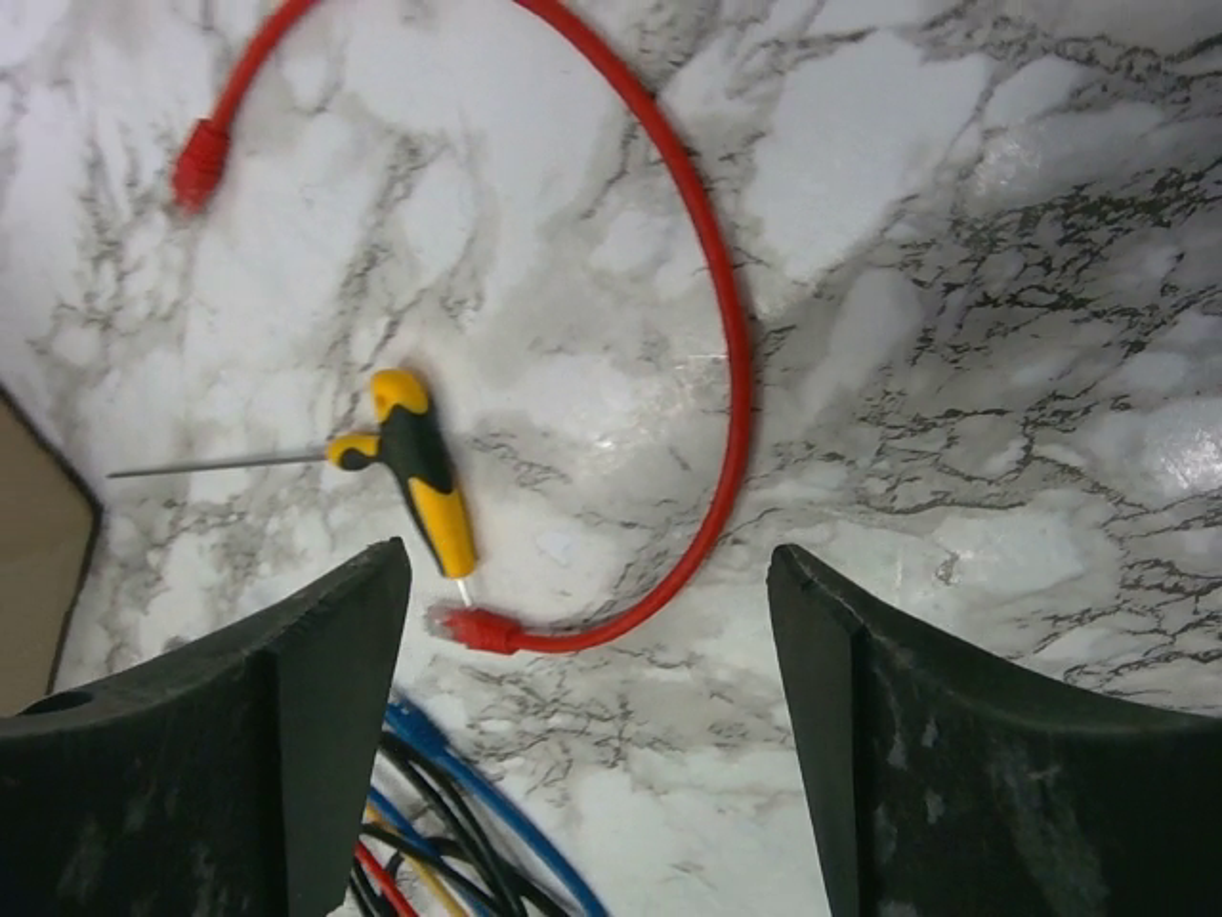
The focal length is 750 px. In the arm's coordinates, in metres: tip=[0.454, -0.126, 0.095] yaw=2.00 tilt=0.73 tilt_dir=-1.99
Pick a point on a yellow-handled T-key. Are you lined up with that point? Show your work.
Yellow-handled T-key: at (409, 444)
Spot straight below the gripper: (728, 457)
Offset right in the image ~ -0.111 m
Offset up in the image ~ -0.010 m
Image right, in the arm's axes = (cos(yaw), sin(yaw)) = (cos(2.00), sin(2.00)) = (-0.416, 0.909)
Image up, in the arm's axes = (-sin(yaw), cos(yaw)) = (-0.909, -0.416)
Move = offset right * image right + offset up * image up = -0.111 * (-0.416, 0.909) + (-0.010) * (-0.909, -0.416) = (0.055, -0.097) m
Target = tip + move = (0.454, -0.126) + (0.055, -0.097) = (0.509, -0.223) m
Distance to move = sqrt(0.055**2 + (-0.097)**2) = 0.112 m
Lined up (within 0.02 m)? 0.112 >= 0.02, so no
